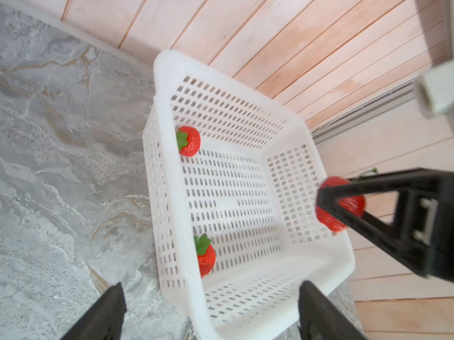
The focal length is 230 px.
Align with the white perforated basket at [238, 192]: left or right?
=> Confirmed: right.
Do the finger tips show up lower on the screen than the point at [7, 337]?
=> No.
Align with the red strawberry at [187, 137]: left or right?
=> Confirmed: left.
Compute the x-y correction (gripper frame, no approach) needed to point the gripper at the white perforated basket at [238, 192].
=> You'd move 4.7 cm right and 13.6 cm down.
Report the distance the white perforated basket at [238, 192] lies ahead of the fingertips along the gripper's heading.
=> 26.8 cm ahead.
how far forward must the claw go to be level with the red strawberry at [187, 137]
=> Estimated 22.4 cm.
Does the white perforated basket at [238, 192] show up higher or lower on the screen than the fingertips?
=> In the image, the white perforated basket at [238, 192] appears higher than the fingertips.
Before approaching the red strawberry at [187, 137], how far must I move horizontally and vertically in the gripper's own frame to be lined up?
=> It's 3.0 cm left and 2.5 cm down in the gripper's frame.
